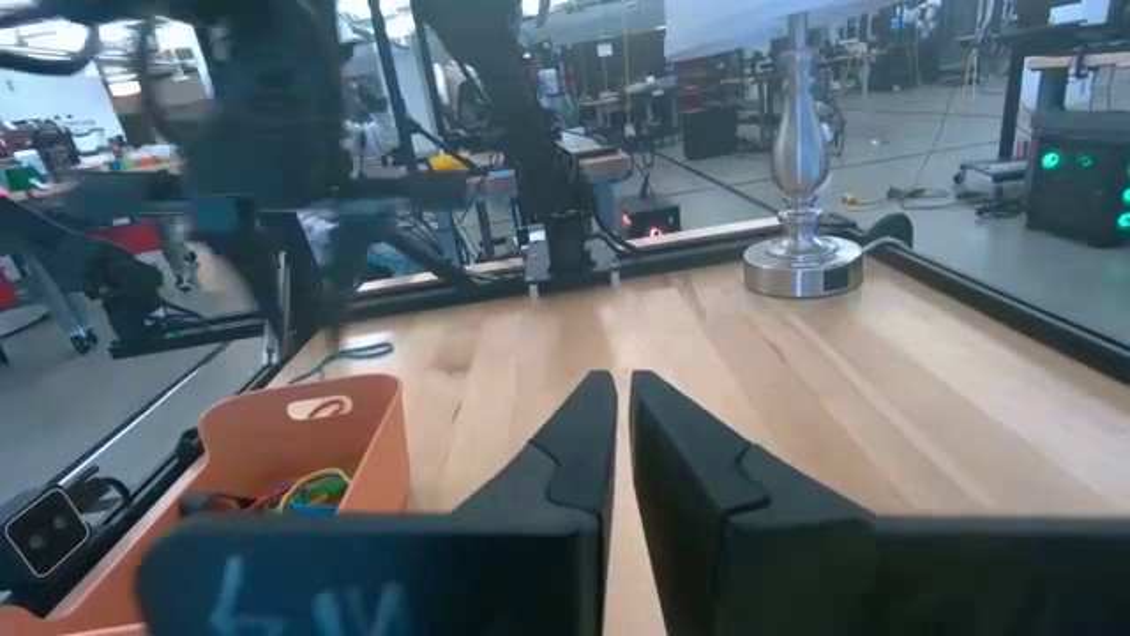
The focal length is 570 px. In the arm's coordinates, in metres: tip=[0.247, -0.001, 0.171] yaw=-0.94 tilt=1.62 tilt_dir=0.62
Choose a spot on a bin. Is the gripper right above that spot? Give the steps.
Bin: at (311, 440)
Spot straight below the gripper: below the picture
Error right in the picture ≈ -0.213 m
Error up in the picture ≈ 0.266 m
Picture right, in the arm's axes = (cos(yaw), sin(yaw)) = (cos(-0.94), sin(-0.94)) = (0.590, -0.808)
Picture up, in the arm's axes = (-sin(yaw), cos(yaw)) = (0.808, 0.590)
Move = error right * picture right + error up * picture up = -0.213 * (0.590, -0.808) + 0.266 * (0.808, 0.590) = (0.089, 0.329) m
Goal = tip + move = (0.247, -0.001) + (0.089, 0.329) = (0.336, 0.328) m
Distance to move = sqrt(0.089^2 + 0.329^2) = 0.341 m
Lined up (within 0.02 m)? 0.341 >= 0.02, so no
